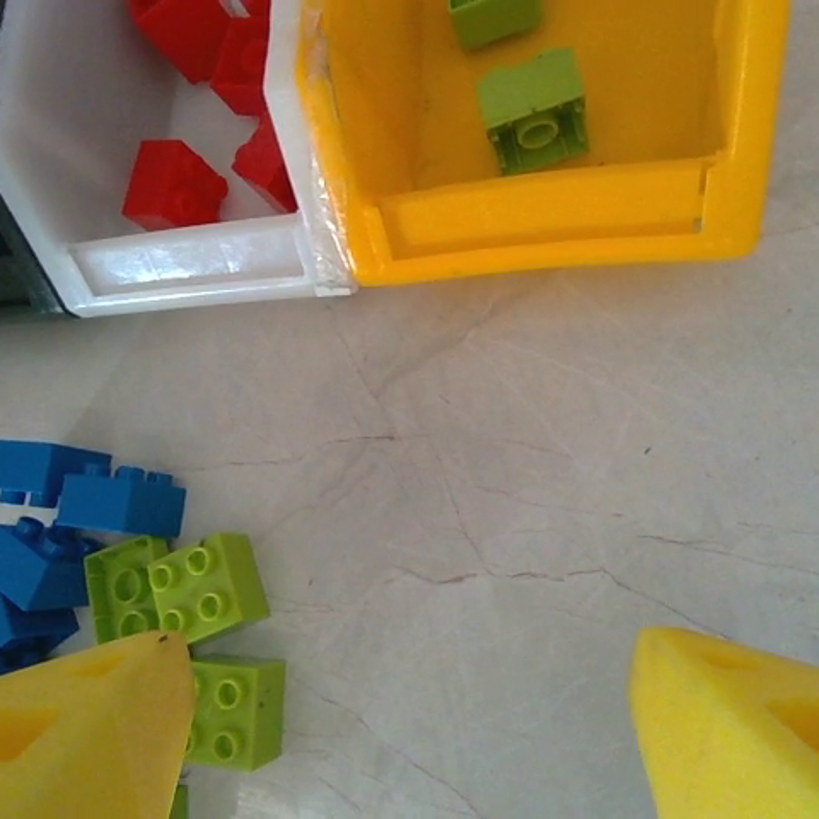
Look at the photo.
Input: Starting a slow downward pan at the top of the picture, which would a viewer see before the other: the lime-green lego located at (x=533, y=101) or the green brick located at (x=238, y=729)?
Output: the lime-green lego
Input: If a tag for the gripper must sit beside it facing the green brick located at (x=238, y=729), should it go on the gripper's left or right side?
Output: left
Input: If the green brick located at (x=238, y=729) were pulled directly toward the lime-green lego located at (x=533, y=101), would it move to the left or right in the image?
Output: right
